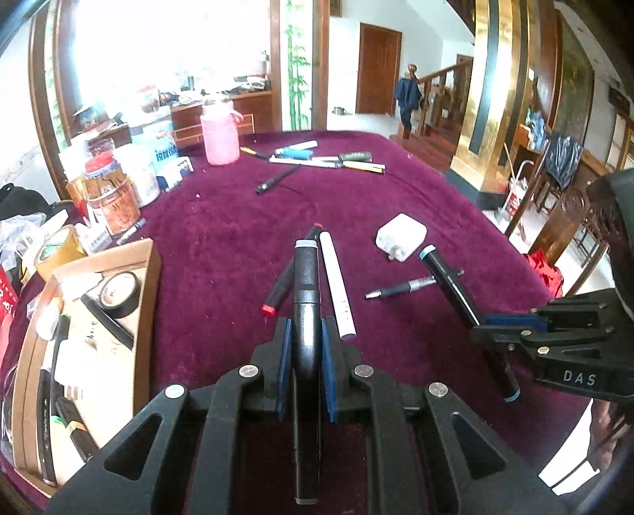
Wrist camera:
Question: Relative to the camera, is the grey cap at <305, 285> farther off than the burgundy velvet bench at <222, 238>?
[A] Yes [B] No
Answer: B

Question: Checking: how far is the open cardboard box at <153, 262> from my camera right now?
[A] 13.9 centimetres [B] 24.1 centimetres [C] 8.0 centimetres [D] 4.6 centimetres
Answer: B

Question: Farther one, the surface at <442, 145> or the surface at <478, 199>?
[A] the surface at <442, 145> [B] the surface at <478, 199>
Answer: A

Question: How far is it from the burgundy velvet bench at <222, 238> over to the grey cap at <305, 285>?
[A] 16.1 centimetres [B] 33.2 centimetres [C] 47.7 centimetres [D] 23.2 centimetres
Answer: D

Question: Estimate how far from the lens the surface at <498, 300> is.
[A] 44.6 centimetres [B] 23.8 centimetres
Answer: B

